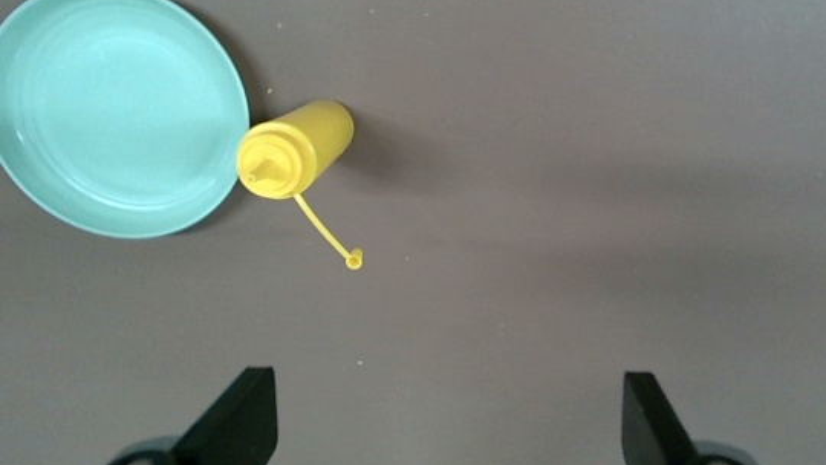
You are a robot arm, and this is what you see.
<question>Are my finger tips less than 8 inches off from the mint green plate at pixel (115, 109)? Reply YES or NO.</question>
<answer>NO.</answer>
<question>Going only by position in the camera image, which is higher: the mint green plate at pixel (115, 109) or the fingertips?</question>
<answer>The mint green plate at pixel (115, 109).</answer>
